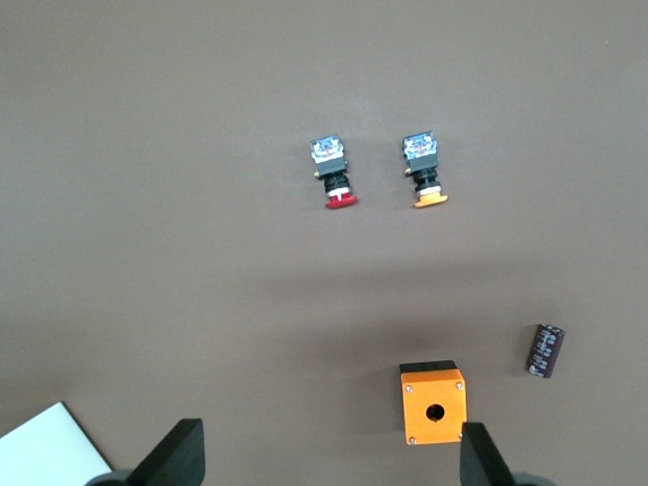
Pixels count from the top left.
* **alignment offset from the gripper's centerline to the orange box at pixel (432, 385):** Right 0.091 metres, then down 0.109 metres.
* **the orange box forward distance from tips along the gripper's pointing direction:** 0.332 metres.
